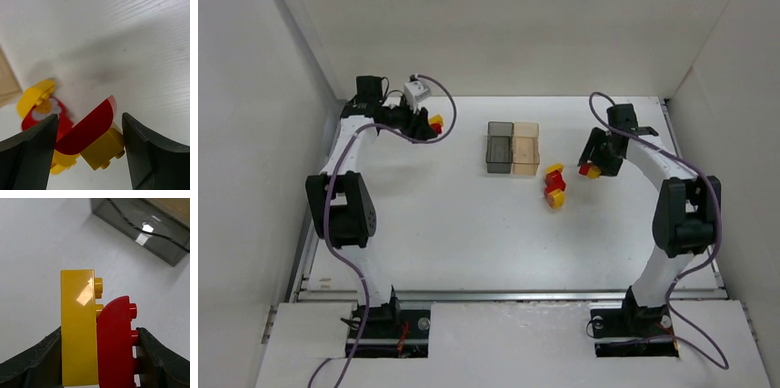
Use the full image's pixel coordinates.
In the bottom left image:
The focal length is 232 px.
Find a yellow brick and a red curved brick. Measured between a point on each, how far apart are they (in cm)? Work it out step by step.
Yellow brick: pixel (78, 329), depth ≈ 12.6 cm
Red curved brick: pixel (117, 356), depth ≈ 12.4 cm
Difference in the image plane ≈ 2.5 cm
Depth difference = 12.6 - 12.4 = 0.2 cm
Distance = sqrt(difference in the image plane^2 + depth difference^2) = sqrt(2.5^2 + 0.2^2) = 2.5 cm
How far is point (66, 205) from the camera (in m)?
0.35
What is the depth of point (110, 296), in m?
0.33
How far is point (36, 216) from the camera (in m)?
0.35
